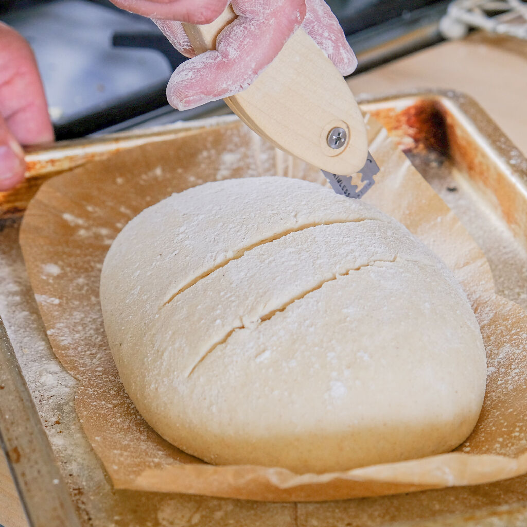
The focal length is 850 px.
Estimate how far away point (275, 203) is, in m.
0.374
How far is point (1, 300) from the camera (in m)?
0.398
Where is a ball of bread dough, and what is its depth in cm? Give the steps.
Location: (290, 330)
Edge pixels: (103, 275), (482, 388)
Size in the image = sqrt((482 - 103)**2 + (388 - 275)**2) = 395 px
True size ~ 15.2 cm
Depth = focal length * true size / size in the image = 850 * 15.2 / 395 = 32.7 cm
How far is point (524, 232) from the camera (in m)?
0.408
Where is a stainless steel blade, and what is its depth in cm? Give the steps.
Location: (349, 183)
Edge pixels: (333, 189), (380, 169)
Size in the image = sqrt((380 - 333)**2 + (189 - 169)**2) = 51 px
True size ~ 2.4 cm
Depth = focal length * true size / size in the image = 850 * 2.4 / 51 = 40.0 cm
